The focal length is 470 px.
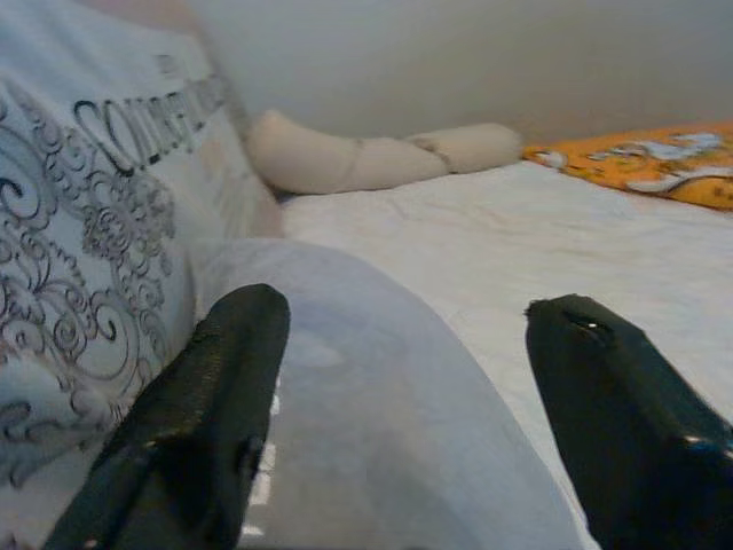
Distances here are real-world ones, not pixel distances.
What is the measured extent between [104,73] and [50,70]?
95 millimetres

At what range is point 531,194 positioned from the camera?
3.305ft

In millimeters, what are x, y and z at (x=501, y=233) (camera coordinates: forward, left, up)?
(843, -233, 78)

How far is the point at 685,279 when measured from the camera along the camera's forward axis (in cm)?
64.9

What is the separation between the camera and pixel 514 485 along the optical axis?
0.740ft

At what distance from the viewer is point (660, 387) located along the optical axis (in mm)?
66

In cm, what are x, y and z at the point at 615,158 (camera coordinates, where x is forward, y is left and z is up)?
(116.4, -60.7, 29.2)

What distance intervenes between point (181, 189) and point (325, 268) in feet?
0.704

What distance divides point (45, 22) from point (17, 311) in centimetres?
23.2

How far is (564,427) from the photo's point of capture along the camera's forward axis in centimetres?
8.5

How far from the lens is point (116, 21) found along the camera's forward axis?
0.472 m

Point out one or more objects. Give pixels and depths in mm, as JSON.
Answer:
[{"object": "pillow", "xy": [378, 391], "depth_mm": 223}]

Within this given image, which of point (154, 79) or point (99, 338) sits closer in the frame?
point (99, 338)

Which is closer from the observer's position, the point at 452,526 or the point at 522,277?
the point at 452,526

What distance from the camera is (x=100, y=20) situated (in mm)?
422

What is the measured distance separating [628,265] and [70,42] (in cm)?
71.5

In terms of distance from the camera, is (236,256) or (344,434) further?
(236,256)

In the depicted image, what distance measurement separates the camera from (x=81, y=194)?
27.0cm
